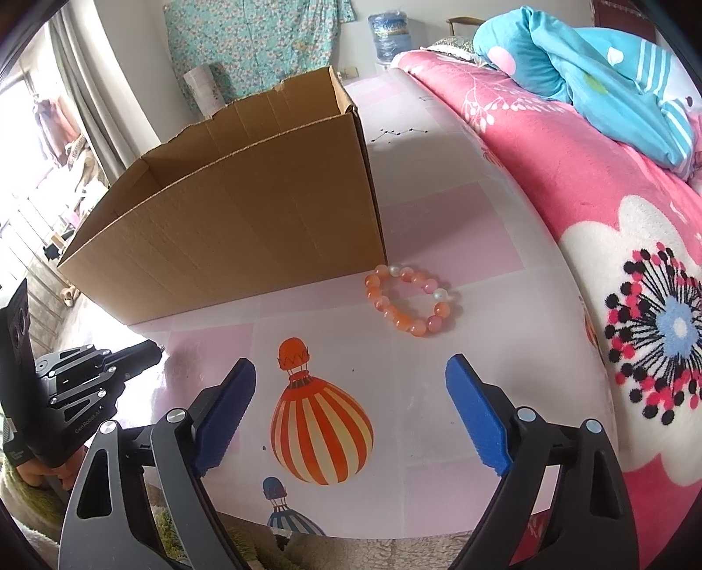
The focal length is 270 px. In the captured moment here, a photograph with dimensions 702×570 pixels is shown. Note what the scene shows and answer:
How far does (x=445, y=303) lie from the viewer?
15.5 cm

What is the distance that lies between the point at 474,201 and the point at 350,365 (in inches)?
6.33

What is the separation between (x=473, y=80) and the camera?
33.5cm

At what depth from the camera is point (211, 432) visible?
6.8 centimetres

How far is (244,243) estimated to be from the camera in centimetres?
15.5

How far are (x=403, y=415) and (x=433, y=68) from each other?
0.648m

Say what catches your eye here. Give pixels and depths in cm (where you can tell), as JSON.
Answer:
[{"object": "table cover", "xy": [439, 219], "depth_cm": 19.6}, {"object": "blue quilt", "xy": [592, 66]}, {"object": "open cardboard box", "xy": [246, 233], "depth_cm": 14.8}, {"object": "pink floral blanket", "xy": [636, 307]}]

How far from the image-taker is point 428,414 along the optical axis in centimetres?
12.7

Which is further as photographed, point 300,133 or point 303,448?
point 303,448

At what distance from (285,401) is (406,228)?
0.495ft

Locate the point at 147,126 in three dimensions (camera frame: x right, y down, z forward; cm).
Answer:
(-123.7, -101.7, 108.2)

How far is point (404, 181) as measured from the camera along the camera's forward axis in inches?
9.31

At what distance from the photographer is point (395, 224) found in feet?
0.681

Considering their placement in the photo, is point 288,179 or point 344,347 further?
point 344,347

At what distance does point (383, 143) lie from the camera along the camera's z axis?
295 mm

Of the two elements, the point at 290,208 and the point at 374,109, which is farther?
the point at 374,109

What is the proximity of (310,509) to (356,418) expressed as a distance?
0.200 ft

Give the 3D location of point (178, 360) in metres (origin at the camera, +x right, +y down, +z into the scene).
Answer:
(-0.141, 0.059, 0.188)
